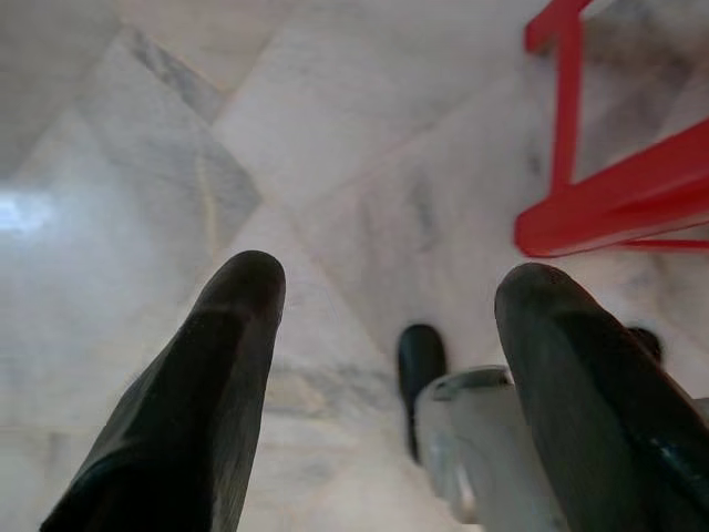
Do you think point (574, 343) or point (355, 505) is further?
point (355, 505)

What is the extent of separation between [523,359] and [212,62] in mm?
713

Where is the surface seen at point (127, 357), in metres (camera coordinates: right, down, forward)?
(-0.340, 0.138, 0.676)

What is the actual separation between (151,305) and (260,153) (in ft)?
0.916

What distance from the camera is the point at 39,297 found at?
68.9 cm

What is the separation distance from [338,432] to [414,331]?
0.606ft

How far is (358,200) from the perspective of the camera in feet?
2.166

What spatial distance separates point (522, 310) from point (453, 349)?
1.903 ft

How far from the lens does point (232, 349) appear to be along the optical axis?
0.219 feet

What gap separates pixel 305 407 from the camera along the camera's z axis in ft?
2.163

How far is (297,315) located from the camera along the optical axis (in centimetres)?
66.2

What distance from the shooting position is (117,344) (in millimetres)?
678

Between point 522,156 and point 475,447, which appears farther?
point 522,156

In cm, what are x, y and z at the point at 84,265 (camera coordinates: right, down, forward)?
(-41.0, 0.0, 68.4)

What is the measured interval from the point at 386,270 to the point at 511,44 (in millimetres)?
377

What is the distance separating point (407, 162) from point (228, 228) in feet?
0.917

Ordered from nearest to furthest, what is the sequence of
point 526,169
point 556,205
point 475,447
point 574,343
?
1. point 574,343
2. point 475,447
3. point 556,205
4. point 526,169

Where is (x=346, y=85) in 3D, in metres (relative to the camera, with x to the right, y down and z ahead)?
(-0.013, -0.264, 0.664)

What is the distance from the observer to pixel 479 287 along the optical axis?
25.58 inches

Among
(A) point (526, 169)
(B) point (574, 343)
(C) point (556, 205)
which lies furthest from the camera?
(A) point (526, 169)

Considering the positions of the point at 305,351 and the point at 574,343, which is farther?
the point at 305,351

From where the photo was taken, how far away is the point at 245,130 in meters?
0.671

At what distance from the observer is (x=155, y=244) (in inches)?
26.61
